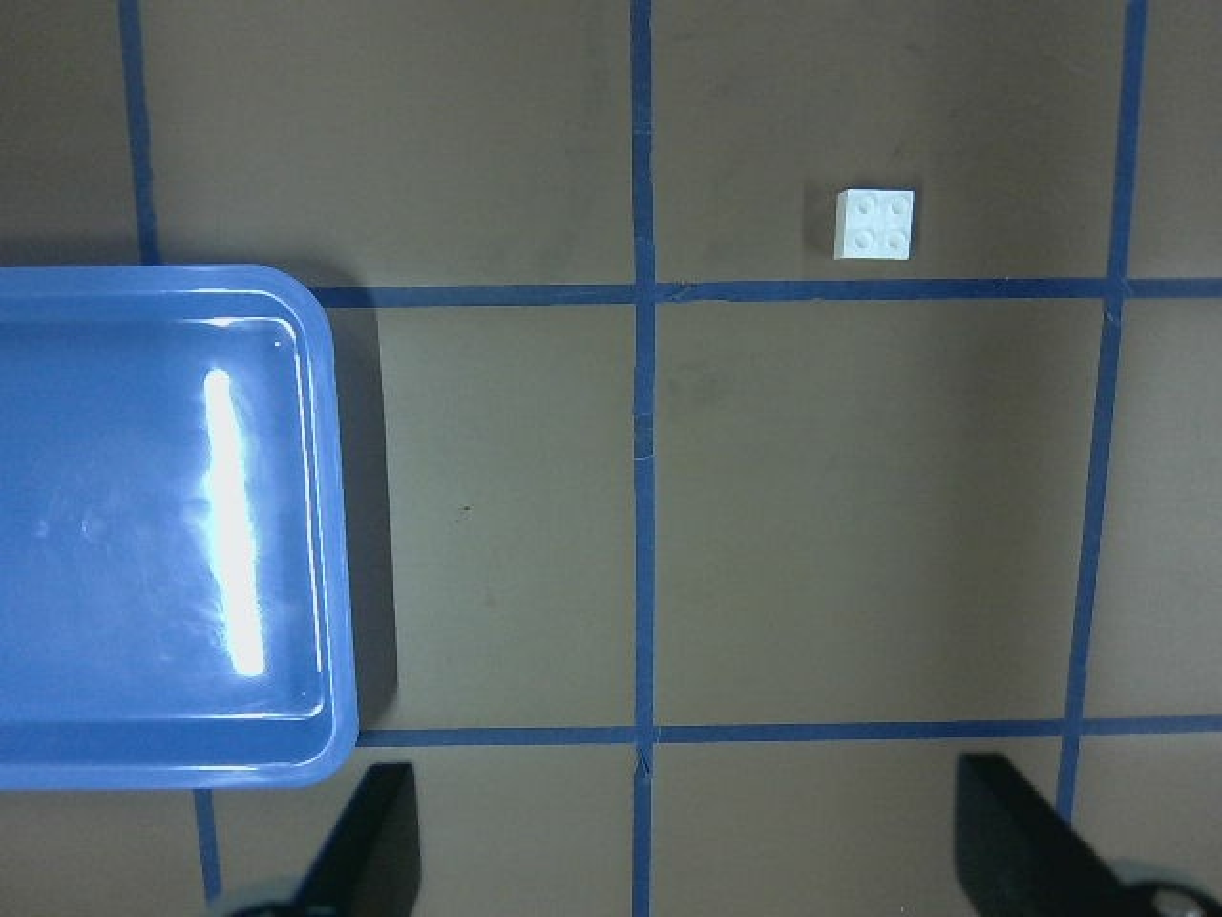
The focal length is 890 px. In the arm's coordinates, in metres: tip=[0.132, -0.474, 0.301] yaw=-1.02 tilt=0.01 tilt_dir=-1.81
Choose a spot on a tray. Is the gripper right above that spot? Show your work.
Tray: pixel (172, 526)
Where the gripper would land: (633, 498)
Offset right in the image: about -0.240 m
Offset up in the image: about -0.008 m
Image right, in the arm's axes = (cos(yaw), sin(yaw)) = (cos(-1.02), sin(-1.02)) = (0.523, -0.852)
Image up, in the arm's axes = (-sin(yaw), cos(yaw)) = (0.852, 0.523)
Move = offset right * image right + offset up * image up = -0.240 * (0.523, -0.852) + (-0.008) * (0.852, 0.523) = (-0.132, 0.200) m
Goal = tip + move = (0.132, -0.474) + (-0.132, 0.200) = (0.000, -0.274) m
Length of the move = sqrt((-0.132)^2 + 0.200^2) = 0.240 m
Lined up (within 0.02 m)? 0.240 >= 0.02, so no
